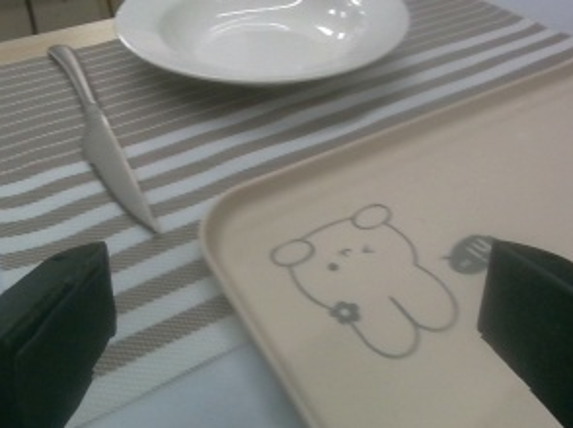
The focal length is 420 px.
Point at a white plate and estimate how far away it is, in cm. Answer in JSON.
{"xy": [230, 41], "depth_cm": 33.3}
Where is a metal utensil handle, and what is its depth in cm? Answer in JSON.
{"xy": [61, 53], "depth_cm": 32.8}
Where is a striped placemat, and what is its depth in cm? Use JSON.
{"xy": [207, 135], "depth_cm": 26.2}
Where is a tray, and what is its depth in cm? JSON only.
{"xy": [345, 244], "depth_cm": 20.2}
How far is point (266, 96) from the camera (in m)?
0.291
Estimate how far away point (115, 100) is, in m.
0.291
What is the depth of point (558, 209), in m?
0.217
